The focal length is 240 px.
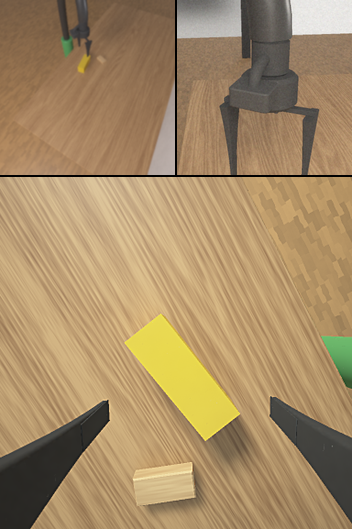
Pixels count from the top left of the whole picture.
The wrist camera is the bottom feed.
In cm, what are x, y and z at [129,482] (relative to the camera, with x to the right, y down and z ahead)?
(-5.3, 15.4, 28.8)

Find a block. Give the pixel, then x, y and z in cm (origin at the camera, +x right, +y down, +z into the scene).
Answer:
[183,376], at (0.7, 2.2, 22.3)

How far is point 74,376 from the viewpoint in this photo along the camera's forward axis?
27.8 cm

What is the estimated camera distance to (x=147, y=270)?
0.865 ft

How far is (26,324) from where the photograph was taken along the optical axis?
27.5cm

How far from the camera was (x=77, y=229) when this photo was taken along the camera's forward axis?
0.863 feet

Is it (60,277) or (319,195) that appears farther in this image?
(319,195)

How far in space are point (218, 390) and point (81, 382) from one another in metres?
0.156

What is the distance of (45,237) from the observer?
0.871 feet

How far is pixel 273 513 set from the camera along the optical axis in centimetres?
28.4

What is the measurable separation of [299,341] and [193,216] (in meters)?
0.182

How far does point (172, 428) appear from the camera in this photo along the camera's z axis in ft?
0.916

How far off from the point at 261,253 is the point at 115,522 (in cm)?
35.9

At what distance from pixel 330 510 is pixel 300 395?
6.09 inches

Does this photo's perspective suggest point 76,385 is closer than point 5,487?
No

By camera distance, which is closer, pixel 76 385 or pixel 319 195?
pixel 76 385

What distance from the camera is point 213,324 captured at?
10.46 inches

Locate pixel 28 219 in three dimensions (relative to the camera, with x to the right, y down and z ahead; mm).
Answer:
(-153, -140, 265)
